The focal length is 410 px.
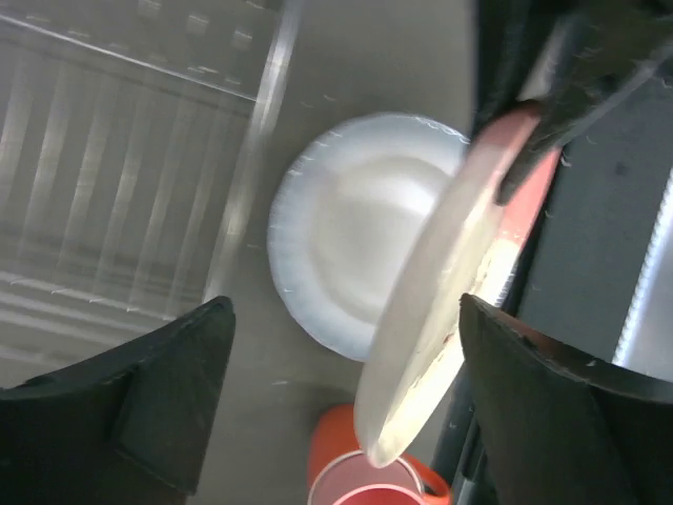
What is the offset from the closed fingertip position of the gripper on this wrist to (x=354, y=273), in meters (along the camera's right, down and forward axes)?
(0.011, -0.001, 0.228)

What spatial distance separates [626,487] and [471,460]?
0.401 meters

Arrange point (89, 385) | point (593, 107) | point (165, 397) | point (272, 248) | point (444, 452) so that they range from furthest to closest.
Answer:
point (444, 452) > point (272, 248) > point (593, 107) > point (165, 397) > point (89, 385)

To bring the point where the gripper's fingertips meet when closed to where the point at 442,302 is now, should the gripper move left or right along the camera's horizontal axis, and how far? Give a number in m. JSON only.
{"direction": "right", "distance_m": 0.034}

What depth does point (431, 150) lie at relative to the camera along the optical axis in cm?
34.6

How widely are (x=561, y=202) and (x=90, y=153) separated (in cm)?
43.0

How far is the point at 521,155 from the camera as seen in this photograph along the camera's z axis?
156 mm

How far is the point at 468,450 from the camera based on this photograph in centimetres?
41.6

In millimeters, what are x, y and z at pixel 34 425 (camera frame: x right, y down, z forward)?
(-42, 23, 55)

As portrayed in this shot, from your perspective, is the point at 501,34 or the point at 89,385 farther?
the point at 501,34

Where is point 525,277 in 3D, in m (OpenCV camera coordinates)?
(0.181, 0.024, 0.404)

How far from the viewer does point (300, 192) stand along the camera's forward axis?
0.335 m

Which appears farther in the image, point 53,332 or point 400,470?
point 53,332

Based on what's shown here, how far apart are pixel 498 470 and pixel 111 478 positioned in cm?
9.3

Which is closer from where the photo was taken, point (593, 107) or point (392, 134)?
point (593, 107)

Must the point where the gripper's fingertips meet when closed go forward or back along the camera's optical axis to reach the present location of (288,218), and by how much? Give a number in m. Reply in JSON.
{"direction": "forward", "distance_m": 0.184}

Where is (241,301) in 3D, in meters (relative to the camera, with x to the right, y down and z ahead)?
(-0.091, 0.043, 0.370)

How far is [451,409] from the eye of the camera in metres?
0.409

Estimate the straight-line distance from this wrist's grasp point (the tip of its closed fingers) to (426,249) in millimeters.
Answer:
36

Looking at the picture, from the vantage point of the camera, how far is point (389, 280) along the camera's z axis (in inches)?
14.86

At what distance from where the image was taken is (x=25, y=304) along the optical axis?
34.7cm

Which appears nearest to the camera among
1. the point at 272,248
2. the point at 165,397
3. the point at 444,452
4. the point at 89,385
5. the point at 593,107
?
the point at 89,385

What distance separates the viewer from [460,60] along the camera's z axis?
0.376 m

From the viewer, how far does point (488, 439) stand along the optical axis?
0.387 feet

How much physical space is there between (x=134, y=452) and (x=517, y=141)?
147 mm

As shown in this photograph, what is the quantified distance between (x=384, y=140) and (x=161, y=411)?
29.1 cm
